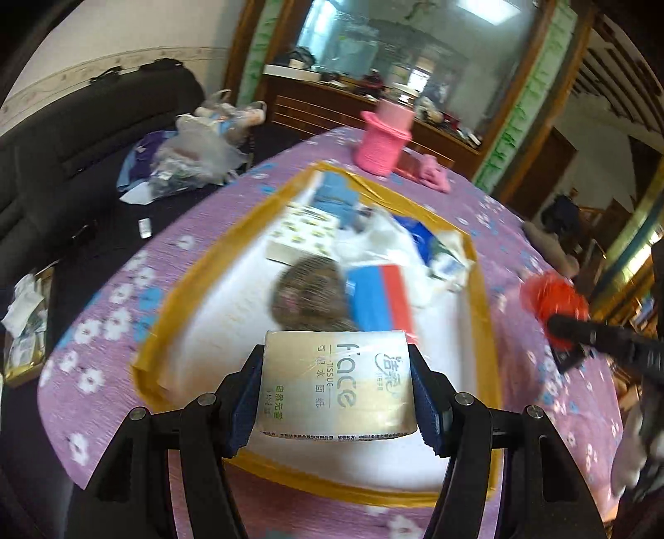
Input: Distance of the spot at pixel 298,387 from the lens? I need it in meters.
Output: That's 0.100 m.
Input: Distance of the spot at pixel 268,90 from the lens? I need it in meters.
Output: That's 1.030 m.
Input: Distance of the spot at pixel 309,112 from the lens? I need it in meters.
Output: That's 1.064 m.
